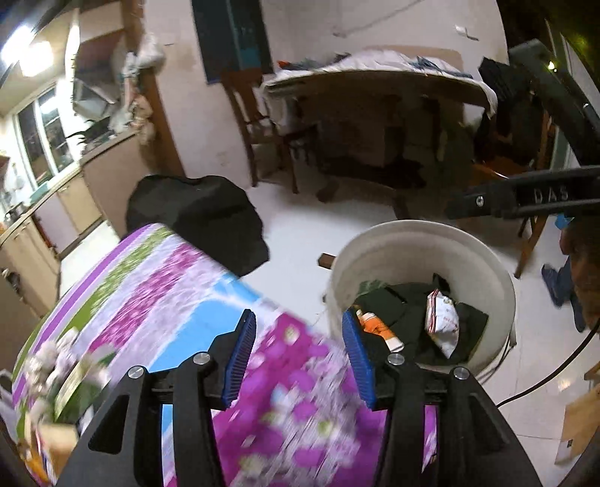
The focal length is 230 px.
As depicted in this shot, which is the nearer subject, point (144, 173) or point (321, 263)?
point (321, 263)

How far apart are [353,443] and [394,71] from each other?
75.6 centimetres

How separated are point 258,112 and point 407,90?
1.310 metres

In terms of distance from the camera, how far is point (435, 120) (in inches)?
46.38

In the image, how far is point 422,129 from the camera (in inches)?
51.37

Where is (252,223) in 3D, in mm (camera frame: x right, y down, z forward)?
(-243, -167, 1184)

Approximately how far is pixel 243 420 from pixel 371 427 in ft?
0.279

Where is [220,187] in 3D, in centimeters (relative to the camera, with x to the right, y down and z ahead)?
(-41.3, -35.7, 112.5)

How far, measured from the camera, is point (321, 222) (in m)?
1.161

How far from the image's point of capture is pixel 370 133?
1.020 m

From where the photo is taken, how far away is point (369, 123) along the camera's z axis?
2.404 ft

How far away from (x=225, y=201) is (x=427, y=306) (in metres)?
1.066

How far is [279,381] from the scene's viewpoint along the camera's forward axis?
147 mm

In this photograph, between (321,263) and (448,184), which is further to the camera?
(448,184)

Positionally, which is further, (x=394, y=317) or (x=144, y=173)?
(x=144, y=173)

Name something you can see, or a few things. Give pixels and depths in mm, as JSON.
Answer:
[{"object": "glossy flowered cloth", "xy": [158, 300], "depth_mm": 224}]

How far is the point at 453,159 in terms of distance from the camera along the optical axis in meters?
1.054

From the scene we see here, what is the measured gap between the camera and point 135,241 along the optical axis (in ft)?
1.112
